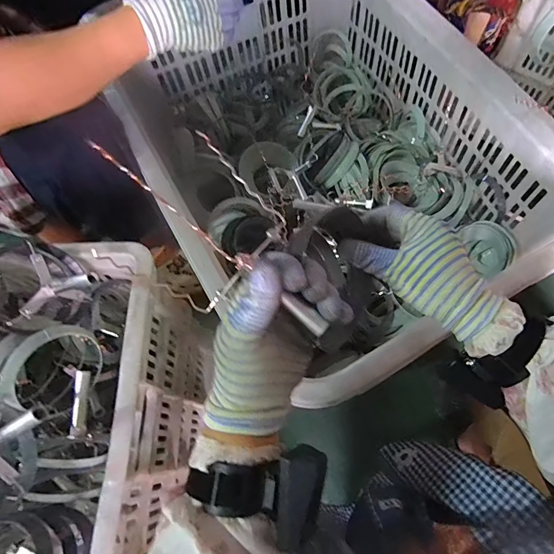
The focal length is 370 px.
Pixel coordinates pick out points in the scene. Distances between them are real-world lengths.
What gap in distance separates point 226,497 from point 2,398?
0.933 ft

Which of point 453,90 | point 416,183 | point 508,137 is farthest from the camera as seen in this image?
point 416,183

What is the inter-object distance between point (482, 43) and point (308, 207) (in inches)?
22.80

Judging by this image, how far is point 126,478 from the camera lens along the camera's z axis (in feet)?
1.35

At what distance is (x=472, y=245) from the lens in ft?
2.35

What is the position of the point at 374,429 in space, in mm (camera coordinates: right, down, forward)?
(209, 322, 743)

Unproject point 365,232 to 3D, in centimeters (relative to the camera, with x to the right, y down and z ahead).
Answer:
(8.7, -4.1, 35.0)

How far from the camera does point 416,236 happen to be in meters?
0.33

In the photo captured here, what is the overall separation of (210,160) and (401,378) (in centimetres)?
60.1

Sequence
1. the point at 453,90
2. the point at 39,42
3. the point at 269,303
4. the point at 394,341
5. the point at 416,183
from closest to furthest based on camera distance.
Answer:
the point at 269,303 → the point at 394,341 → the point at 39,42 → the point at 453,90 → the point at 416,183

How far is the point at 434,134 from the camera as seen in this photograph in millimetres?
764

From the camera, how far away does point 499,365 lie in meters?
0.30

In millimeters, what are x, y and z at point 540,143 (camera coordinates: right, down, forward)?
(418, -208, 552)

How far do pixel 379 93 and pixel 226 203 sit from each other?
459mm

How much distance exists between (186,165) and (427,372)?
647 millimetres

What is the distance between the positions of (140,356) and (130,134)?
334 mm

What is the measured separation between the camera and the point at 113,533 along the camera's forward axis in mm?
379

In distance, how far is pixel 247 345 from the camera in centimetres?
25.9

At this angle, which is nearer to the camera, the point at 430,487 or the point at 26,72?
the point at 430,487

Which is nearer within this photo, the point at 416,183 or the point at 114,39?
the point at 114,39

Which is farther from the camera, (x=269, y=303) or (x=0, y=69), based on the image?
(x=0, y=69)

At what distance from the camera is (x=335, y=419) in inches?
29.74

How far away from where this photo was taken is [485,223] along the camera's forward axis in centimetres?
67.4
